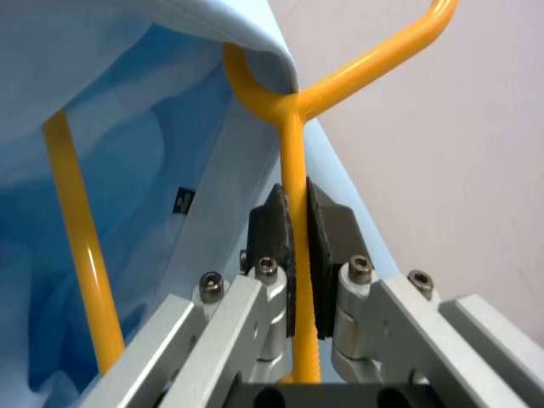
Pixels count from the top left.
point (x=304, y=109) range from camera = 5.6 in.
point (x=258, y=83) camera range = 5.9 in.
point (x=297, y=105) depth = 5.6 in.
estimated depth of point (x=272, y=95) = 5.7 in.
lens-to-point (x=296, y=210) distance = 5.2 in.
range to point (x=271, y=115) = 5.7 in.
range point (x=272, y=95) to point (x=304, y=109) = 0.7 in.
